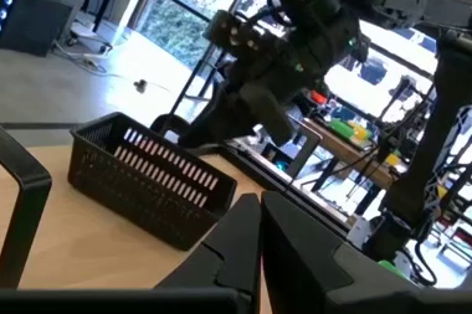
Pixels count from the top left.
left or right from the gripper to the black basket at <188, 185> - Left
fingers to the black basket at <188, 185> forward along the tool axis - 0.361 m
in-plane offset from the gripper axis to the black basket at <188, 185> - Left 0.053 m, down 0.171 m
